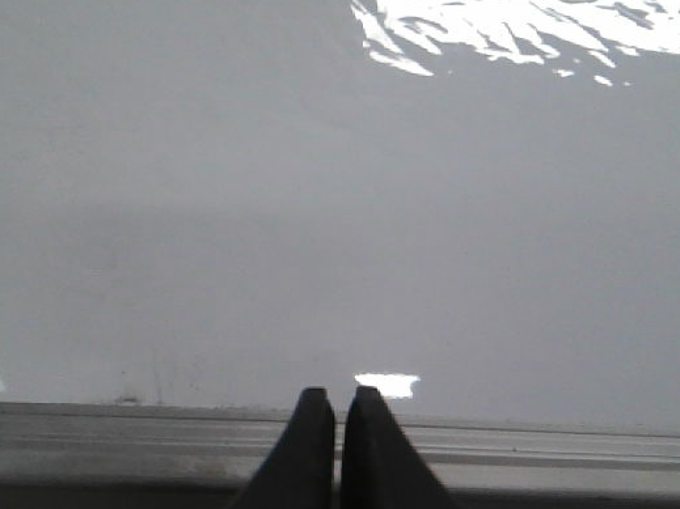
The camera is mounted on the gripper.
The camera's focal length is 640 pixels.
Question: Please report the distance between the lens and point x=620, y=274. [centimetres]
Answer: 17.3 centimetres, roughly.

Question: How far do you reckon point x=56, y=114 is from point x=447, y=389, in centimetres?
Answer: Just about 12.7 centimetres.

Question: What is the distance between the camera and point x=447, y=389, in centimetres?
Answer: Estimated at 17.1 centimetres.

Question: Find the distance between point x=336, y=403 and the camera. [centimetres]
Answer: 17.2 centimetres, roughly.

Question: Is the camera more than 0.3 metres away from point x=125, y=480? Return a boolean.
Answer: false

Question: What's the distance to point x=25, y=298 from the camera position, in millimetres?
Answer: I'd estimate 171 millimetres.

